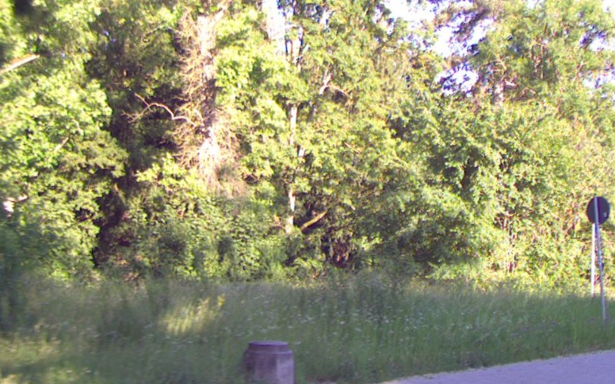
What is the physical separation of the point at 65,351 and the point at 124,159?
33.3 meters

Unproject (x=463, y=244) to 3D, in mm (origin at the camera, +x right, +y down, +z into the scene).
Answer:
(6847, 2293, 35666)

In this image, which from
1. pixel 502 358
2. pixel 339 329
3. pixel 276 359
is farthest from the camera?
pixel 502 358

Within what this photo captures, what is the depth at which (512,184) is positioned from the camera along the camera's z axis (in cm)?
3244

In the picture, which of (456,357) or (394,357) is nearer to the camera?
(394,357)

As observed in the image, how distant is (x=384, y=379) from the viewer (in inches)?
395

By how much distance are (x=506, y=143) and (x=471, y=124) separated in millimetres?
1882

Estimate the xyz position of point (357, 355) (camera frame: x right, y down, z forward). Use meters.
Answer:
(0.64, 2.02, 10.07)

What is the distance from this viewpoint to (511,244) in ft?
105

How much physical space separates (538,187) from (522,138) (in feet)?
7.72

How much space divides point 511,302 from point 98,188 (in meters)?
28.7

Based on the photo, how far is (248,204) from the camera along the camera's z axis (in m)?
30.6

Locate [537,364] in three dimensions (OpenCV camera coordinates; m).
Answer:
(3.50, 2.55, 12.21)

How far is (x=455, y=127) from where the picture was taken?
3432 cm

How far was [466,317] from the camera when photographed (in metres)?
14.4

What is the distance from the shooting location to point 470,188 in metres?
33.8

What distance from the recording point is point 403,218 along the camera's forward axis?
117 feet

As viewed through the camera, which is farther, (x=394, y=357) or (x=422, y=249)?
(x=422, y=249)

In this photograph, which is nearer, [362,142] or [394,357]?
[394,357]

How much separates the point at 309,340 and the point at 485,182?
2418cm

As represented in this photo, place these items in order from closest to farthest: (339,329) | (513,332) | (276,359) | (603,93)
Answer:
(276,359), (339,329), (513,332), (603,93)

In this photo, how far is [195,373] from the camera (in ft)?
27.2

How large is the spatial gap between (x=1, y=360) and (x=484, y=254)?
26.9 m
